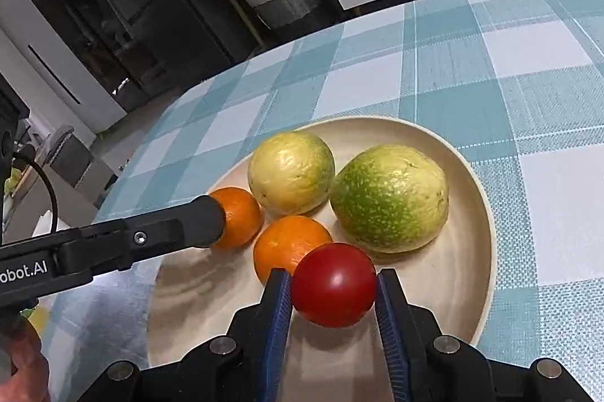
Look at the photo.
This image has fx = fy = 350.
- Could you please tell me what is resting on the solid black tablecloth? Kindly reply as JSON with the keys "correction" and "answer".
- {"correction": "The tablecloth is not solid black; it has a blue-green and white checked pattern.", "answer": "A round plate with fruit is resting on it."}
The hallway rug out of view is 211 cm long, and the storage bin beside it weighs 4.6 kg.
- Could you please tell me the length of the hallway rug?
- The hallway rug is 211 cm long.
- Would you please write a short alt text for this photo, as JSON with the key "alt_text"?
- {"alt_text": "A gripper holds a shiny red tomato-like item over a plate of orange and yellow-green fruit on a checked tablecloth."}
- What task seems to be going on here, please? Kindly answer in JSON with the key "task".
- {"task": "Using a gripper to pick up or place a round red item at a plate of fruit"}
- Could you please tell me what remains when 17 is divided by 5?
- A remainder of 2.
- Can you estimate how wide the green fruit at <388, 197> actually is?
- 52 mm
